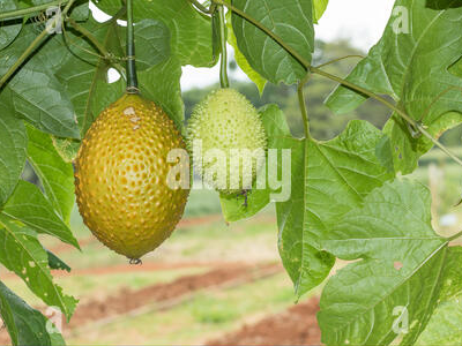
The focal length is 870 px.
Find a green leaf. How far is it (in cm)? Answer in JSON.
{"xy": [325, 196], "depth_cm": 76.4}
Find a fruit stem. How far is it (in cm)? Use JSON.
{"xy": [223, 47], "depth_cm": 67.5}
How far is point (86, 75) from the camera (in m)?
0.746
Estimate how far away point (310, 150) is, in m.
0.775
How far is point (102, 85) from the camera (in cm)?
74.8
